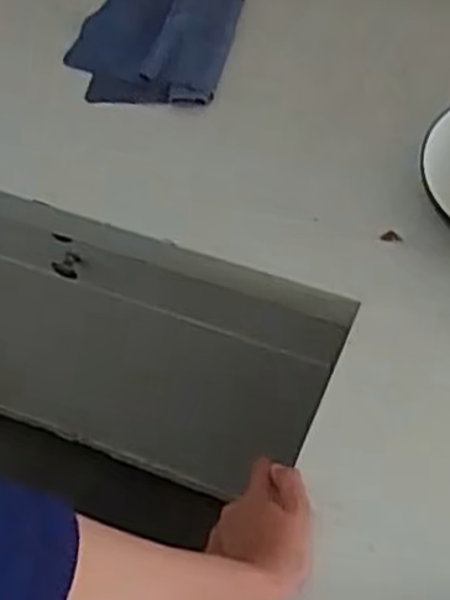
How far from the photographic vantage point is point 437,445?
605 mm

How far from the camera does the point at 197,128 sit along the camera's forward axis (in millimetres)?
788

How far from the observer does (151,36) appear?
858mm

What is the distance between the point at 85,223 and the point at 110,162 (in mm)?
70

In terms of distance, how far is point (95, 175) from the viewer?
779 millimetres

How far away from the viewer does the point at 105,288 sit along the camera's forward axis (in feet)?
2.924

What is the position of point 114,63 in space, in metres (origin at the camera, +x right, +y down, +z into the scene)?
(-0.105, -0.225, 0.824)

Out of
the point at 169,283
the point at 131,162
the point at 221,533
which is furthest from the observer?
the point at 169,283

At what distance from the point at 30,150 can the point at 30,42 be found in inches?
5.37

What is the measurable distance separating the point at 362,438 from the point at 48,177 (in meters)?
0.361

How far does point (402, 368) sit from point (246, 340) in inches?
9.66

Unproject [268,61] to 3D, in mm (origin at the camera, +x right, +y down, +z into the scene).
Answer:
(44, -240, 857)

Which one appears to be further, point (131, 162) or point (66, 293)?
point (66, 293)

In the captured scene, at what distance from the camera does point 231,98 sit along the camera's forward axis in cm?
88.0

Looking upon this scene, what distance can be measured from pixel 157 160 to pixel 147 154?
1.4 centimetres

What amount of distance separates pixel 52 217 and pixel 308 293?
239mm

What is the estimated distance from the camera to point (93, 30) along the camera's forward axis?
0.846 metres

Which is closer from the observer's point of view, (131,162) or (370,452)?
(370,452)

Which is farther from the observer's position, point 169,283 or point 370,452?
point 169,283

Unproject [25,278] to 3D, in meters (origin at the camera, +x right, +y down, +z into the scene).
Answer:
(-0.204, -0.023, 0.915)

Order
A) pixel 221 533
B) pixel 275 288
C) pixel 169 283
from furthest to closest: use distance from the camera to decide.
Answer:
pixel 169 283, pixel 275 288, pixel 221 533

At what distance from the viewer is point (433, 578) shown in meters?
0.560

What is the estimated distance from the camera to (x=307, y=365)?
0.838 metres
